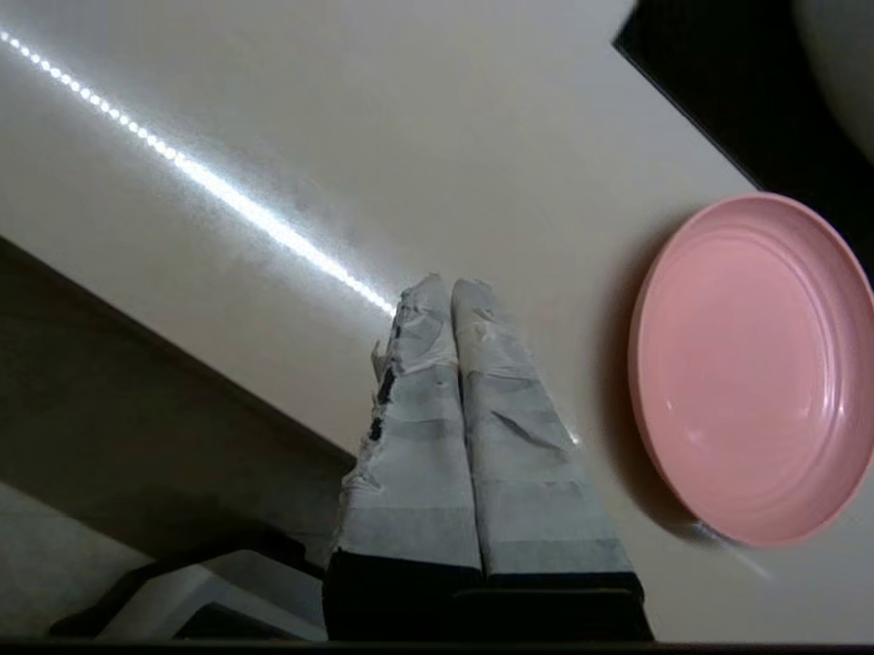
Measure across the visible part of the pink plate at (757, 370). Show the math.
Actual size ≈ 20.2 cm
Opposite edges: (757, 193), (757, 545)
Apparent size = 545 − 193 = 352 px
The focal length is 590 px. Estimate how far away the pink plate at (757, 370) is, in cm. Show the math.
Depth = focal length × actual size ÷ apparent size = 590 × 20.2 ÷ 352 = 33.9 cm
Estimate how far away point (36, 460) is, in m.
0.998
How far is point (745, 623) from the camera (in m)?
0.358
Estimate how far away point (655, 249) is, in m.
0.343
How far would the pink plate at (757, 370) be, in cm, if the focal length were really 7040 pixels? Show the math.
Depth = focal length × actual size ÷ apparent size = 7040 × 20.2 ÷ 352 = 404.0 cm
